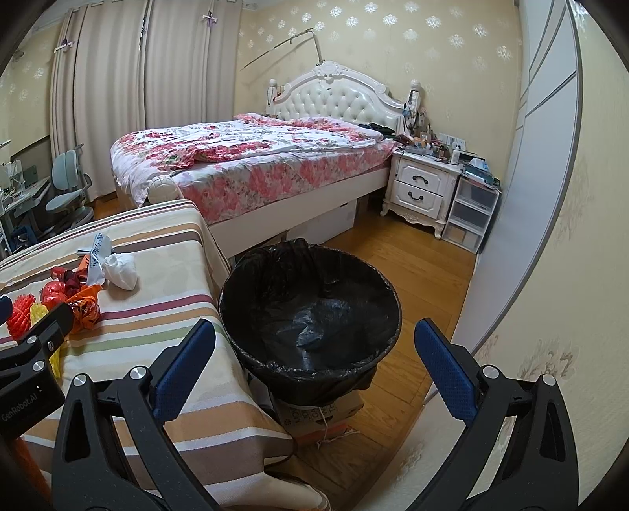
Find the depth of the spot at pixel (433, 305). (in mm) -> 1106 mm
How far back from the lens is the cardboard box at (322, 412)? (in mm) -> 429 mm
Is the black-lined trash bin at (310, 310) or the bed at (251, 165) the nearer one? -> the black-lined trash bin
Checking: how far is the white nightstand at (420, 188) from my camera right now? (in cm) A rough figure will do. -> 160 cm
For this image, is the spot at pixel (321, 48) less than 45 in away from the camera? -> nope
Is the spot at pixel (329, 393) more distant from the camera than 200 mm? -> yep
